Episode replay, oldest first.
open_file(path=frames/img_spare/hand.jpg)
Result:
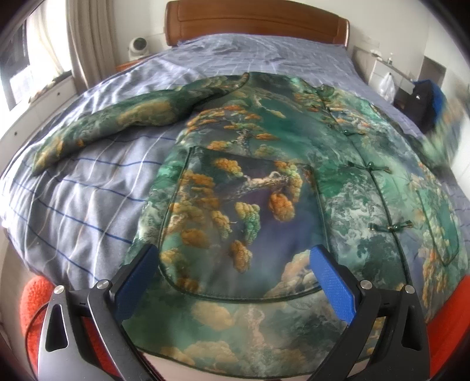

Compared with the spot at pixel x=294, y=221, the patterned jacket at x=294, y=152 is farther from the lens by 5.8 cm.
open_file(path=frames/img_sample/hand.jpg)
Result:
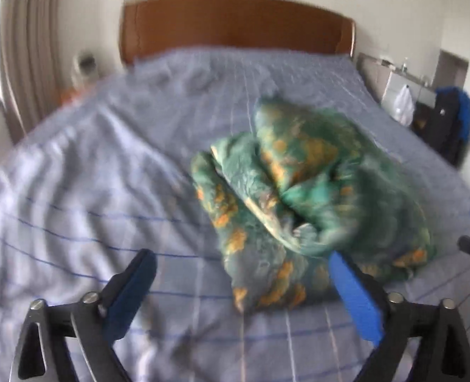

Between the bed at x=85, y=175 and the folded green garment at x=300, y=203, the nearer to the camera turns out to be the folded green garment.
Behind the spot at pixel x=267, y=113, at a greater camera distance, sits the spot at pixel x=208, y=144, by 26.6 cm.
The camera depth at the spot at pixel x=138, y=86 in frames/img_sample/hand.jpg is 77.2 cm.
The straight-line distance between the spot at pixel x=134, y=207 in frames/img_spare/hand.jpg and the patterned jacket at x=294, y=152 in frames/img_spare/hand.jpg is 20.5 cm.
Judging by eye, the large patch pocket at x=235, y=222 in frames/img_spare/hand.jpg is 15.8 cm from the camera.
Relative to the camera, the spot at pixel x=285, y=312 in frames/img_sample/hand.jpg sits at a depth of 19.0 cm.
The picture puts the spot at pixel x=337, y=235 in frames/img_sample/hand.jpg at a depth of 13.2 cm.
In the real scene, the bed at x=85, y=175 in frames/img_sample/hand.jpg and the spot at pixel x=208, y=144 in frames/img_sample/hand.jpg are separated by 26.8 cm, point to point.
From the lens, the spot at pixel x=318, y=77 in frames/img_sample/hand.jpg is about 118.0 cm away.
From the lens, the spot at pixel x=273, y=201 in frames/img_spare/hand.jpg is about 17.4 cm away.
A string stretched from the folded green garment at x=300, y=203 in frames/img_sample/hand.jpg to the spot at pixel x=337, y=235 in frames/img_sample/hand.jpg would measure 3.4 cm.
